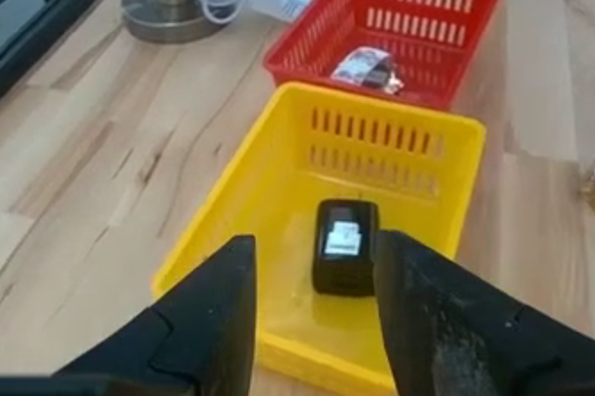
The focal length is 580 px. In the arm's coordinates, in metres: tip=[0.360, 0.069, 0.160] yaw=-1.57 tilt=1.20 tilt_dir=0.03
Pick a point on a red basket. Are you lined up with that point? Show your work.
Red basket: at (397, 9)
Where the gripper would land if it went straight down: below the picture
Offset right in the picture ≈ 0.076 m
Offset up in the picture ≈ 0.333 m
Picture right, in the arm's axes = (cos(yaw), sin(yaw)) = (cos(-1.57), sin(-1.57)) = (0.001, -1.000)
Picture up, in the arm's axes = (-sin(yaw), cos(yaw)) = (1.000, 0.001)
Move = offset right × picture right + offset up × picture up = 0.076 × (0.001, -1.000) + 0.333 × (1.000, 0.001) = (0.333, -0.076) m
New position = tip + move = (0.360, 0.069) + (0.333, -0.076) = (0.693, -0.007) m
Distance to move = √(0.333² + (-0.076)²) = 0.342 m
Lined up (within 0.02 m)? 0.342 ≥ 0.02, so no
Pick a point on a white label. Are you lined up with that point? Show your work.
White label: at (345, 239)
Where the gripper would land if it went straight down: below the picture
Offset right in the picture ≈ 0.016 m
Offset up in the picture ≈ 0.114 m
Picture right, in the arm's axes = (cos(yaw), sin(yaw)) = (cos(-1.57), sin(-1.57)) = (0.001, -1.000)
Picture up, in the arm's axes = (-sin(yaw), cos(yaw)) = (1.000, 0.001)
Move = offset right × picture right + offset up × picture up = 0.016 × (0.001, -1.000) + 0.114 × (1.000, 0.001) = (0.114, -0.016) m
New position = tip + move = (0.360, 0.069) + (0.114, -0.016) = (0.474, 0.053) m
Distance to move = √(0.114² + (-0.016)²) = 0.115 m
Lined up (within 0.02 m)? 0.115 ≥ 0.02, so no
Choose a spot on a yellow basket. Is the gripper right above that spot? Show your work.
Yellow basket: at (338, 145)
Where the gripper would land if it went straight down: below the picture
Offset right in the picture ≈ 0.018 m
Offset up in the picture ≈ 0.184 m
Picture right, in the arm's axes = (cos(yaw), sin(yaw)) = (cos(-1.57), sin(-1.57)) = (0.001, -1.000)
Picture up, in the arm's axes = (-sin(yaw), cos(yaw)) = (1.000, 0.001)
Move = offset right × picture right + offset up × picture up = 0.018 × (0.001, -1.000) + 0.184 × (1.000, 0.001) = (0.184, -0.018) m
New position = tip + move = (0.360, 0.069) + (0.184, -0.018) = (0.544, 0.051) m
Distance to move = √(0.184² + (-0.018)²) = 0.185 m
Lined up (within 0.02 m)? 0.185 ≥ 0.02, so no
